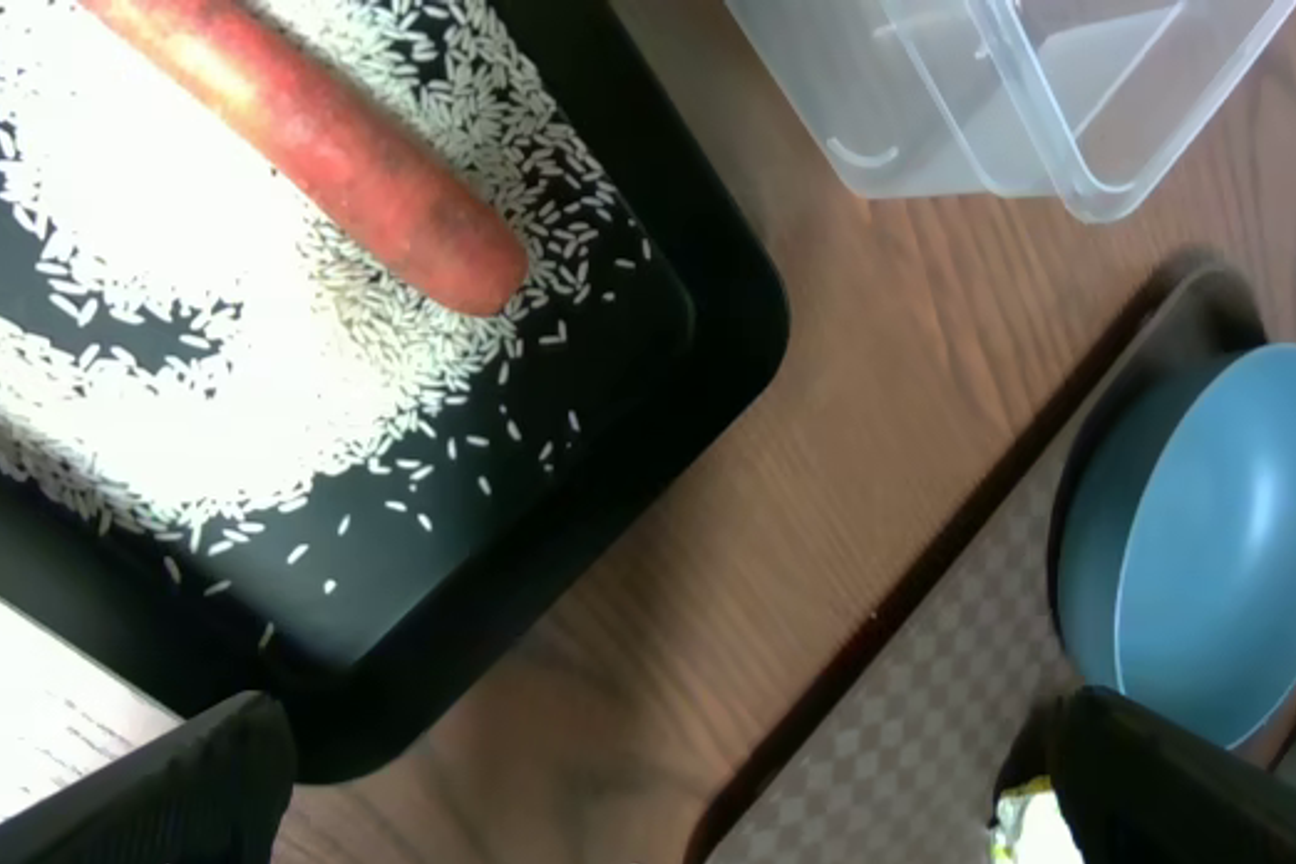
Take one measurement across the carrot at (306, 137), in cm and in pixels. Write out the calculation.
Real size ≈ 2.6 cm
Edge pixels: (280, 168), (351, 86)
Size in the image = sqrt((351 - 280)^2 + (168 - 86)^2) = 108 px
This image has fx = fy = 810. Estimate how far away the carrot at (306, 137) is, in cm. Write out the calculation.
Depth = focal length * real size / size in the image = 810 * 2.6 / 108 = 19.5 cm
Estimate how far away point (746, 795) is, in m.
0.317
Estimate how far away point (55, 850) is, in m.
0.060
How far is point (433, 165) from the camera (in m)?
0.197
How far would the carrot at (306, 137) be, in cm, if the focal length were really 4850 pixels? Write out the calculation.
Depth = focal length * real size / size in the image = 4850 * 2.6 / 108 = 116.8 cm
